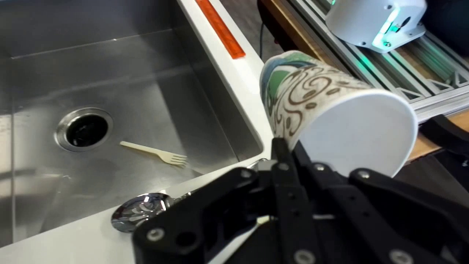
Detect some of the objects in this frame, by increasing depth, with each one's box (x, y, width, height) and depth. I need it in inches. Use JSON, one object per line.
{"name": "orange plastic strip", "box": [195, 0, 50, 59], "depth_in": 21.4}
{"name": "beige plastic fork", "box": [120, 141, 67, 25], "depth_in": 22.9}
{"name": "stainless steel sink", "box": [0, 0, 262, 246], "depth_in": 25.8}

